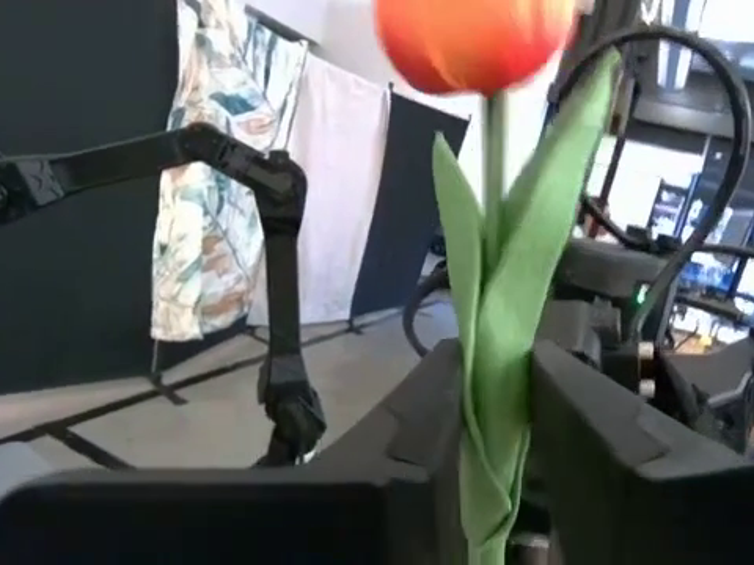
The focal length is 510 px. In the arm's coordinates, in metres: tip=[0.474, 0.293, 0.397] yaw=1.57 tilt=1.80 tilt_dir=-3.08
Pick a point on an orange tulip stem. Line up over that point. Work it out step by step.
Orange tulip stem: at (495, 102)
Spot straight below the gripper: (504, 365)
Offset right in the picture: about -0.016 m
Offset up in the picture: about -0.003 m
Picture right, in the arm's axes = (cos(yaw), sin(yaw)) = (cos(1.57), sin(1.57)) = (0.001, 1.000)
Picture up, in the arm's axes = (-sin(yaw), cos(yaw)) = (-1.000, 0.001)
Move = offset right * picture right + offset up * picture up = -0.016 * (0.001, 1.000) + (-0.003) * (-1.000, 0.001) = (0.003, -0.016) m
New position = tip + move = (0.474, 0.293) + (0.003, -0.016) = (0.477, 0.277) m
Length of the move = sqrt(0.003^2 + (-0.016)^2) = 0.016 m
Lined up to begin with (within 0.02 m)? 0.016 < 0.02, so yes
